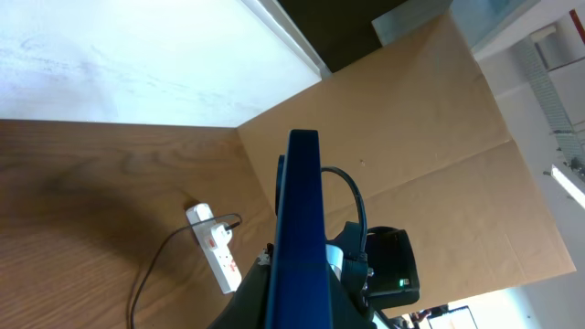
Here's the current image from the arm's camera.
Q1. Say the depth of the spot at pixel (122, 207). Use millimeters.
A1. 517mm

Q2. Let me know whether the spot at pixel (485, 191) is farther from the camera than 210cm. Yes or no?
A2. no

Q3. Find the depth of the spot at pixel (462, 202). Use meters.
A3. 0.880m

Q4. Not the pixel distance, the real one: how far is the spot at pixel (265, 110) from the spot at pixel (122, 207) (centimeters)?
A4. 61.1cm

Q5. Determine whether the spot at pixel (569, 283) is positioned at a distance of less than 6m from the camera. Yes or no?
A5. yes

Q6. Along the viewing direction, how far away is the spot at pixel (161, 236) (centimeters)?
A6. 56.8cm

